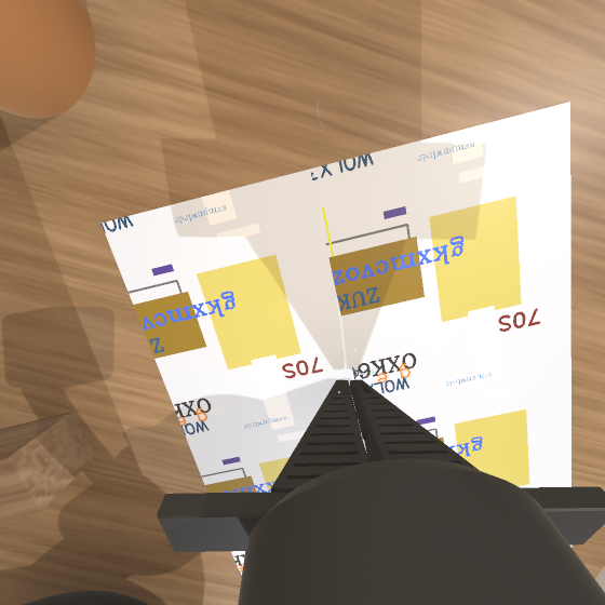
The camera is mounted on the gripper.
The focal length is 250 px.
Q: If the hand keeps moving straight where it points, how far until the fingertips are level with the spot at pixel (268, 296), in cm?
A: 1.5
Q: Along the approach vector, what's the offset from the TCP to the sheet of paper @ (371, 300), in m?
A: 0.014
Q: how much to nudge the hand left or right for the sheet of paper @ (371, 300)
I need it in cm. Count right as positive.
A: 1.0
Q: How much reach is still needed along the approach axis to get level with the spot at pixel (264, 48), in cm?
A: 4.0
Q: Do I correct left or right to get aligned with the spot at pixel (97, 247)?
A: left
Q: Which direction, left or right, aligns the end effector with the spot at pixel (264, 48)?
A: left
